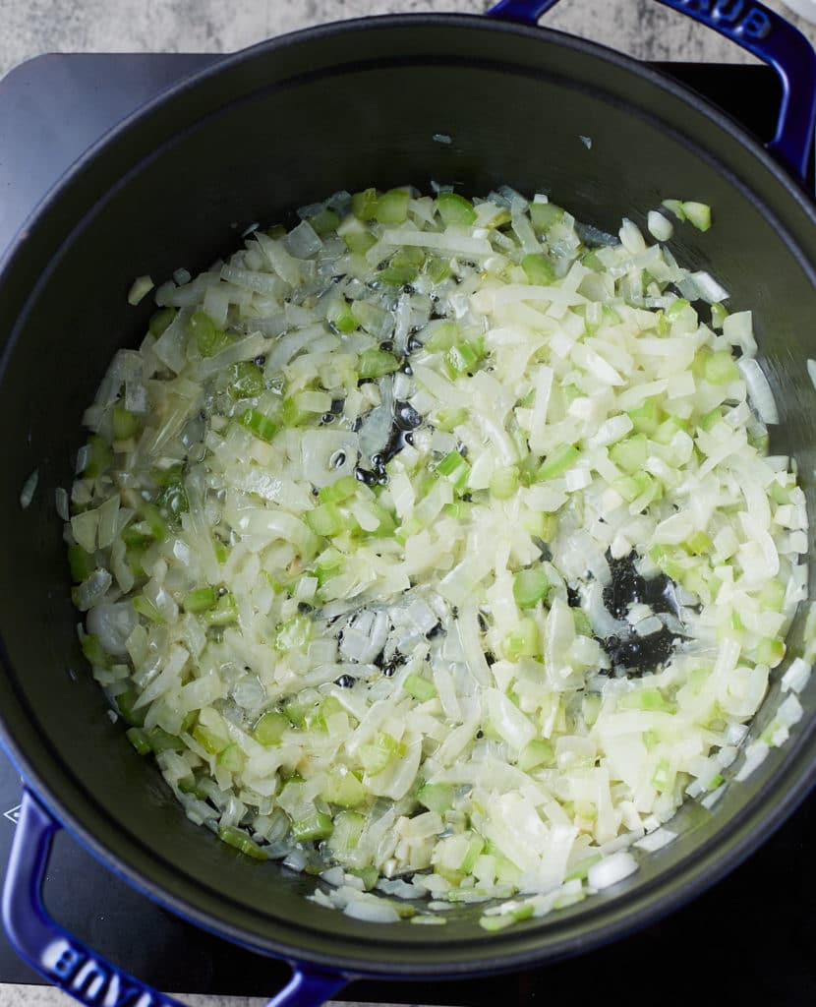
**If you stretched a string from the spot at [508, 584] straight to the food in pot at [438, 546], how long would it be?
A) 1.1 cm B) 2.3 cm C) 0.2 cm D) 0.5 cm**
B) 2.3 cm

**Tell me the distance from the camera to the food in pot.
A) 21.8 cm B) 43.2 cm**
B) 43.2 cm

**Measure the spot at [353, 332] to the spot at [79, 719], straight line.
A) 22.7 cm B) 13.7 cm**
B) 13.7 cm

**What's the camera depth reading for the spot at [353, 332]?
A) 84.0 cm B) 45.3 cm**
B) 45.3 cm

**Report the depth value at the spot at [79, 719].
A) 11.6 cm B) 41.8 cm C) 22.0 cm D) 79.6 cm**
B) 41.8 cm

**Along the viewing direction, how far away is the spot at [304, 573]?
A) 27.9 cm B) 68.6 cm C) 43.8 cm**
C) 43.8 cm

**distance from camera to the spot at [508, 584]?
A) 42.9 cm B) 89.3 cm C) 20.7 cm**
A) 42.9 cm

